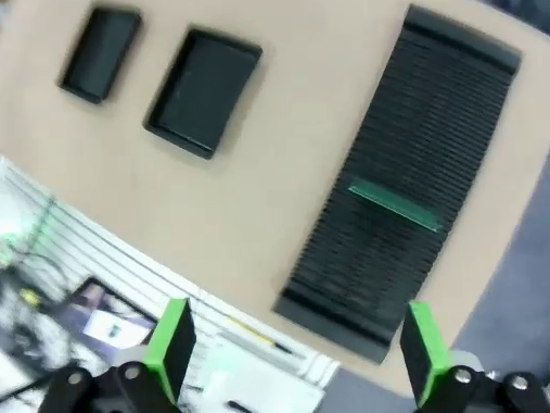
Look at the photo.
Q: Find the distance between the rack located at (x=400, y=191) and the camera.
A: 0.516 m.
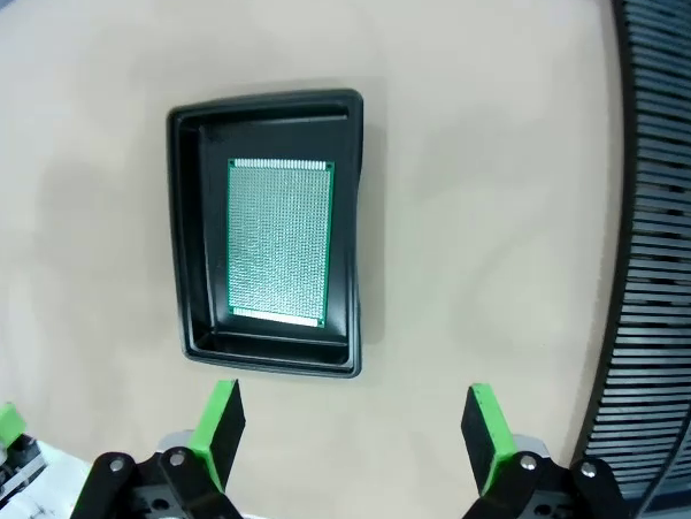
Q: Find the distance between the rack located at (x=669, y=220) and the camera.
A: 0.215 m.
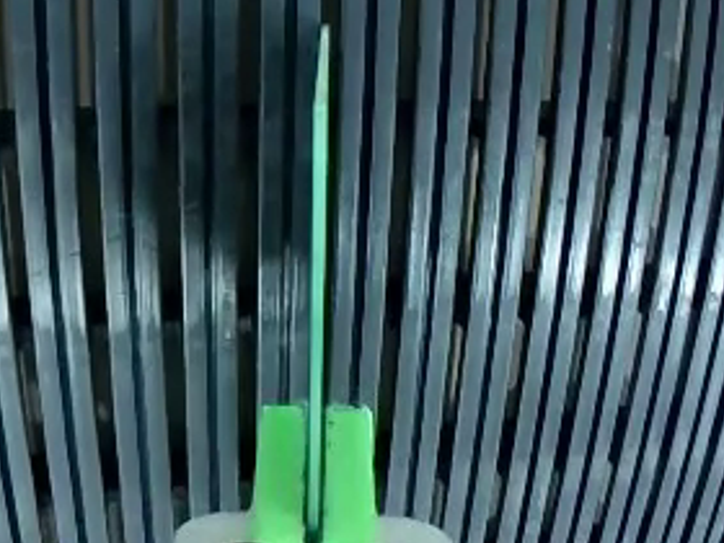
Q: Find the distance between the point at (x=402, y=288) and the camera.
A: 0.203 m.
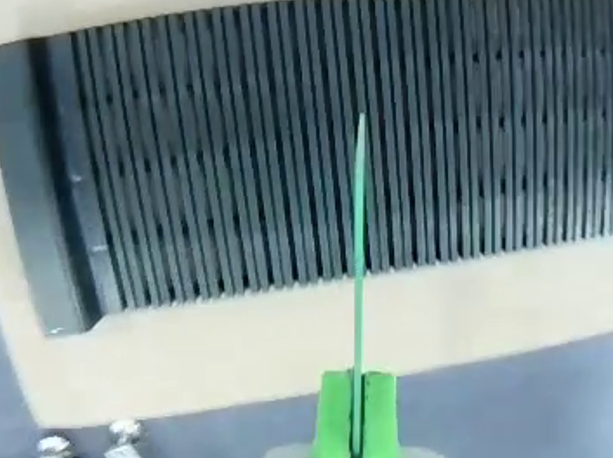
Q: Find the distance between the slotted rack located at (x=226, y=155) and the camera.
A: 0.369 m.
